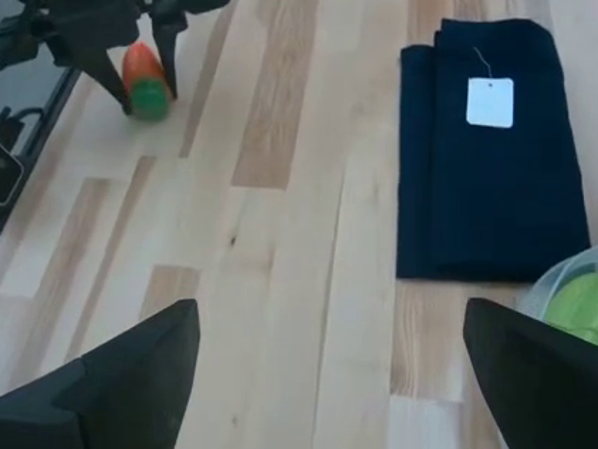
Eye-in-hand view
* **nearer the camera, pixel (240,274) or pixel (314,446):** pixel (314,446)
* **viewer distance to pixel (362,2):** 0.475 meters
* **camera distance pixel (182,60) minus pixel (127,436):** 0.389 meters
* **measured distance pixel (362,2) to pixel (240,274):** 0.317 meters
